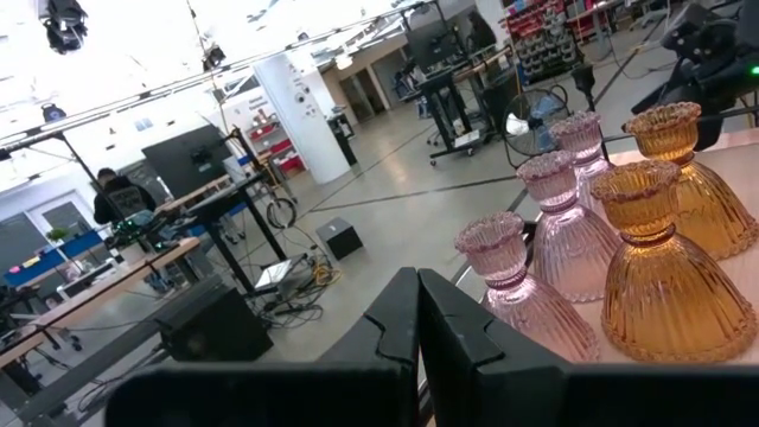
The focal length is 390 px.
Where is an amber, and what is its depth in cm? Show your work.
Pixel: (715, 221)
Edges: (658, 108), (732, 255)
Apparent size = √((732 − 658)² + (255 − 108)²) = 165 px
Real size ≈ 10.5 cm
Distance from the camera = focal length × real size / apparent size = 390 × 10.5 / 165 = 24.8 cm
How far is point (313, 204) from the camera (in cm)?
517.2
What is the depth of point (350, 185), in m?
5.20
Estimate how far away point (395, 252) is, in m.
2.83
